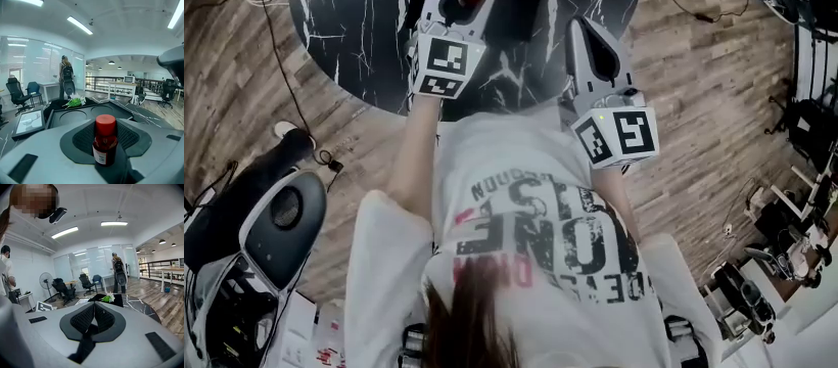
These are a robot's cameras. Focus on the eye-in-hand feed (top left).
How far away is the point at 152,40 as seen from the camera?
140.8cm

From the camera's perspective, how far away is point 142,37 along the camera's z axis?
1673 mm

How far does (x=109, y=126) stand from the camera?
7.8cm

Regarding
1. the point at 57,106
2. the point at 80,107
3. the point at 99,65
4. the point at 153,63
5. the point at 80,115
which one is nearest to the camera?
the point at 80,115

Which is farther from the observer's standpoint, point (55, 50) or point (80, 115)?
point (55, 50)

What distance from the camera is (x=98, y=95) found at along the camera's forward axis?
10.441 ft

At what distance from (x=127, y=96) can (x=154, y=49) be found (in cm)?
269.8

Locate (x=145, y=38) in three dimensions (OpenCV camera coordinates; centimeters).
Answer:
(241.1, -260.9, 159.1)

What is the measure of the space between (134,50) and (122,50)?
1.935 ft

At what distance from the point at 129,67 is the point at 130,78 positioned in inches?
109.36

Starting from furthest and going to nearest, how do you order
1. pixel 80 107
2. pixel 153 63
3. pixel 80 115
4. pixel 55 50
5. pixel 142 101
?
pixel 153 63
pixel 55 50
pixel 142 101
pixel 80 107
pixel 80 115

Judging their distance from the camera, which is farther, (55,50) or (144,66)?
(144,66)

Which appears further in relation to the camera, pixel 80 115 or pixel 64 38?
pixel 64 38

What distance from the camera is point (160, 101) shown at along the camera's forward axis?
1.718 metres

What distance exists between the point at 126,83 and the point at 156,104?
5.310ft

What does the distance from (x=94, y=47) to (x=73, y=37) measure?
136.6 centimetres

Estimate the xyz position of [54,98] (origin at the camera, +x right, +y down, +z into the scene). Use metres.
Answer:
(-1.710, 0.314, 2.644)

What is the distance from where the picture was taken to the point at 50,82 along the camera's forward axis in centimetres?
200.5

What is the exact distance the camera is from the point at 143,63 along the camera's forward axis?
325.9cm

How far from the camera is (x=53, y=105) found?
1.177ft

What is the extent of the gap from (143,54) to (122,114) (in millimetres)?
3304

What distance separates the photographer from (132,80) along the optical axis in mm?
1918

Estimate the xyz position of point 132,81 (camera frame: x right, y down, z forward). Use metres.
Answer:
(1.476, -0.373, 1.910)
